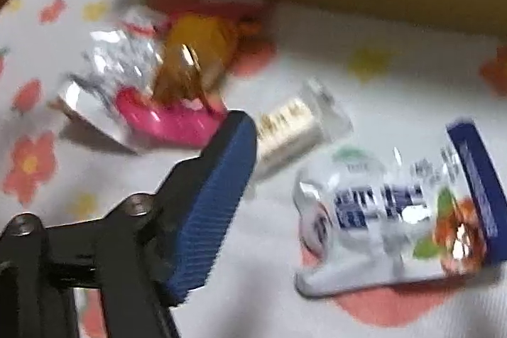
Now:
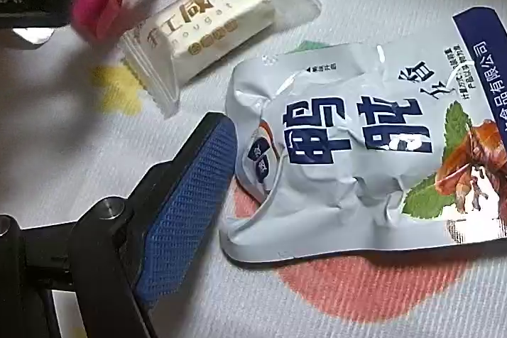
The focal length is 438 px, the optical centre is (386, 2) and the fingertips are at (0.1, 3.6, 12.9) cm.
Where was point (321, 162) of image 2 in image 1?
[359, 227]
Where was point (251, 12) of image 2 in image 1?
[303, 130]
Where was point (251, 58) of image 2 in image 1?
[308, 162]
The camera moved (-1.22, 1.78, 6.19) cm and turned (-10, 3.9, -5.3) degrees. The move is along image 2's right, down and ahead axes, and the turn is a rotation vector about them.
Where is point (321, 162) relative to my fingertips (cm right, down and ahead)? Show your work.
In image 1: (359, 227)
Lens distortion: too large to triangulate
Depth by eye ≈ 9.6 cm
Right of the camera ≈ -1.5 cm
Down from the camera ≈ 3.7 cm
From the fingertips = (right, down, depth) - fingertips = (-1.5, 3.7, 9.6) - (0.1, 3.6, 12.9) = (-1.6, 0.1, -3.3) cm
Would closing now pinch that exact spot? maybe
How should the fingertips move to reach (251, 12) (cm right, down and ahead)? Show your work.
In image 1: (303, 130)
Lens distortion: too large to triangulate
Depth by eye ≈ 13.0 cm
Right of the camera ≈ -4.2 cm
Down from the camera ≈ 0.3 cm
From the fingertips = (right, down, depth) - fingertips = (-4.2, 0.3, 13.0) - (0.1, 3.6, 12.9) = (-4.3, -3.3, 0.1) cm
Would closing now pinch that exact spot? no
